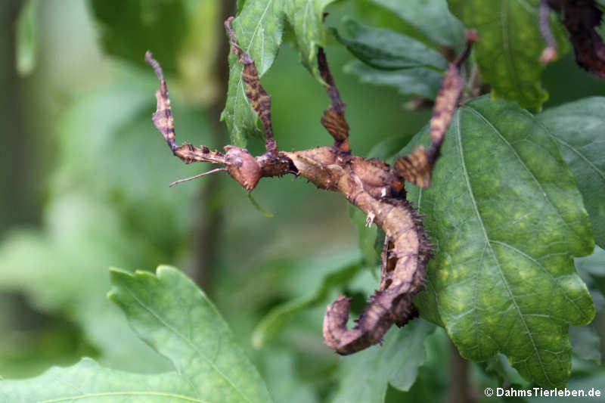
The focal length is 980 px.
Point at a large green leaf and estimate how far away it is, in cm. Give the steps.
Position in the image: (506, 242)
Endpoints: (483, 97), (526, 378)
Apparent size = √((526 - 483)² + (378 - 97)²) = 284 px
Physical size ≈ 7.0 cm
Distance = focal length · physical size / apparent size = 980 · 7.0 / 284 = 24.2 cm
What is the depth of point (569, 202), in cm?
23.8
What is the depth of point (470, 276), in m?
0.240
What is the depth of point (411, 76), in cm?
30.1
